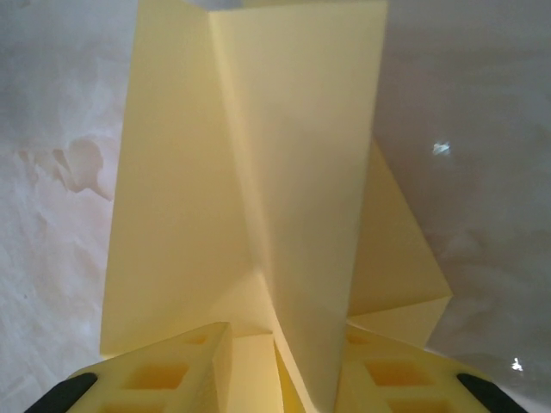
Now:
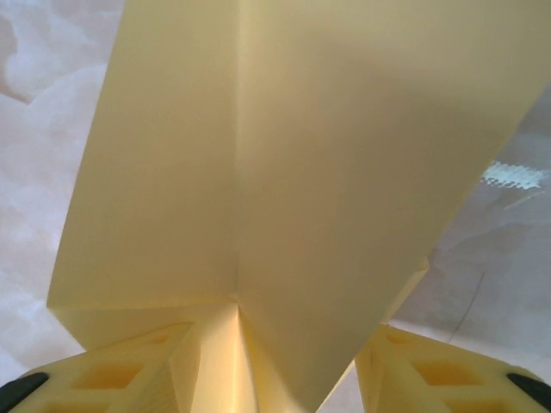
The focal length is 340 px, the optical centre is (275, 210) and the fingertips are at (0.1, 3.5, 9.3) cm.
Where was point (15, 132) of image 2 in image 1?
[103, 221]
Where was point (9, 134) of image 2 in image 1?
[100, 221]
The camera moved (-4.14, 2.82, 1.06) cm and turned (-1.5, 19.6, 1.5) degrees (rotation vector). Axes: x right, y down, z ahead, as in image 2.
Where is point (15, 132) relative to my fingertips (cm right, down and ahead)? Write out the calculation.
In image 1: (103, 221)
Lens distortion: small
Without the rotation = (103, 221) rotated by (1.5, -19.6, -1.5) degrees = (-82, 222)
Disparity in x = -82 − 15 = -97 px
Pixels from centre = -82 − 275 = -357 px
Depth = (focal length × move right − pixels from centre × move ahead) ÷ disparity = (340 × (-4.14) − (-357) × 1.06) ÷ (-97) = (-1407.6 − (-378.42)) ÷ (-97) = -1029.18 ÷ (-97) = 10.6 cm
Right of the camera = (x − centre x) × depth ÷ focal length = (15 − 275) × 10.6 ÷ 340 = -8.1 cm
Down from the camera = (y − centre y) × depth ÷ focal length = (132 − 210) × 10.6 ÷ 340 = -2.4 cm
From the fingertips = (right, down, depth) − fingertips = (-8.1, -2.4, 10.6) − (0.1, 3.5, 9.3) = (-8.2, -5.9, 1.3) cm
Would the fingertips close on that exact spot? no
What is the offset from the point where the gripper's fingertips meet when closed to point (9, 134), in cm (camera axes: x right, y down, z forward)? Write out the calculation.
In image 1: (100, 221)
Lens distortion: small
Without the rotation = (100, 221) rotated by (1.5, -19.6, -1.5) degrees = (-87, 222)
Disparity in x = -87 − 9 = -96 px
Pixels from centre = -87 − 275 = -362 px
Depth = (focal length × move right − pixels from centre × move ahead) ÷ disparity = (340 × (-4.14) − (-362) × 1.06) ÷ (-96) = (-1407.6 − (-383.72)) ÷ (-96) = -1023.88 ÷ (-96) = 10.7 cm
Right of the camera = (x − centre x) × depth ÷ focal length = (9 − 275) × 10.7 ÷ 340 = -8.4 cm
Down from the camera = (y − centre y) × depth ÷ focal length = (134 − 210) × 10.7 ÷ 340 = -2.4 cm
From the fingertips = (right, down, depth) − fingertips = (-8.4, -2.4, 10.7) − (0.1, 3.5, 9.3) = (-8.5, -5.9, 1.4) cm
Would the fingertips close on that exact spot? no
